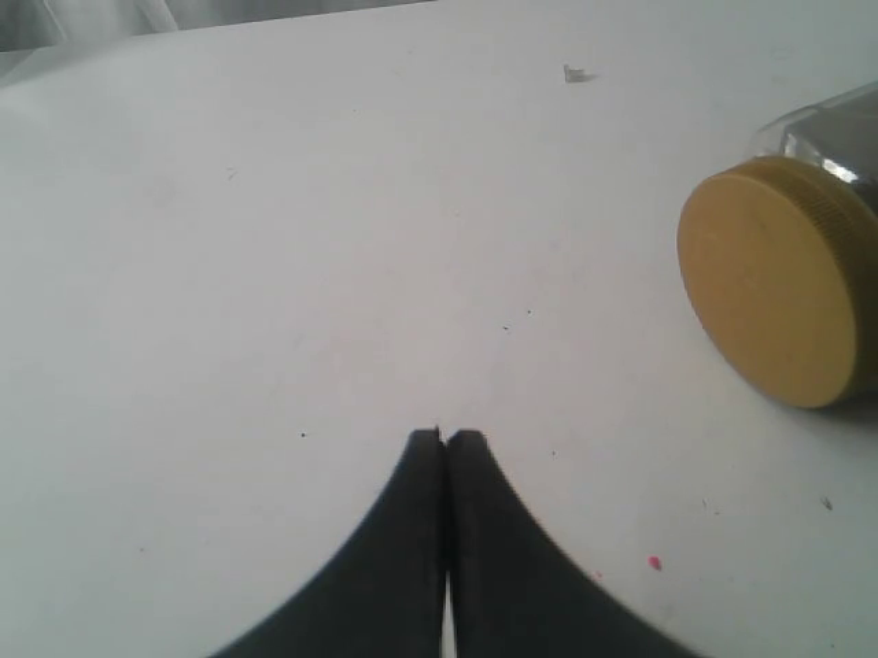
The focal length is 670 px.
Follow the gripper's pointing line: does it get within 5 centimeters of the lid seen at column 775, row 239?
No.
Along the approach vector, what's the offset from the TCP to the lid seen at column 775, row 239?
11.7 centimeters.
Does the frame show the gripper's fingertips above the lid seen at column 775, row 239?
No.
